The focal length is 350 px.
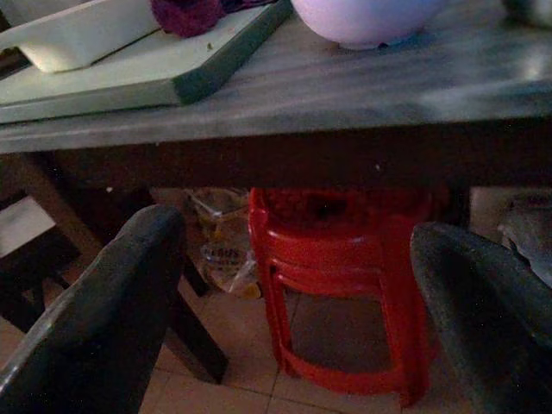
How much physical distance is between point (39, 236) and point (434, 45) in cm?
84.4

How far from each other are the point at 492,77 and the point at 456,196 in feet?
2.303

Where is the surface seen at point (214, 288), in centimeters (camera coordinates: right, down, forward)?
(-19.5, 25.1, 108.4)

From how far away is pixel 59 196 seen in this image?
0.463 meters

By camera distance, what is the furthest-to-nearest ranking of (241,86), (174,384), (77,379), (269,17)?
1. (174,384)
2. (269,17)
3. (241,86)
4. (77,379)

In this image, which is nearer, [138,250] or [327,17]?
[138,250]

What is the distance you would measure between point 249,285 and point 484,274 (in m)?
0.974

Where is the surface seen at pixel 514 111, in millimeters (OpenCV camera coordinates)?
(130, -53, 190)

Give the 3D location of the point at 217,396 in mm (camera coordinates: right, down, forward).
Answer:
(-144, 459, 845)

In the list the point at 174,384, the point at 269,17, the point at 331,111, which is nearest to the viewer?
the point at 331,111

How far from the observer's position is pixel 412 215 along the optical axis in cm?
49.2

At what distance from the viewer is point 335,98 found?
0.759ft

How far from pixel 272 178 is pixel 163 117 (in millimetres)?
103

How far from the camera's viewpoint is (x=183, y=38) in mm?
398

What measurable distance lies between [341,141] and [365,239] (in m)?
0.277

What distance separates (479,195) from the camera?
0.762 metres

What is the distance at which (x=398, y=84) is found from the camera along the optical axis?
8.78 inches

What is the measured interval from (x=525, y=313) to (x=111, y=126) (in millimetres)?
319

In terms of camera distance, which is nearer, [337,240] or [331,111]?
[331,111]

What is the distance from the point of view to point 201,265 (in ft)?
3.512

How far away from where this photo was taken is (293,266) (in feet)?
1.861

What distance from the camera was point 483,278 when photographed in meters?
0.071

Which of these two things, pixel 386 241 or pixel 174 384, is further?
pixel 174 384
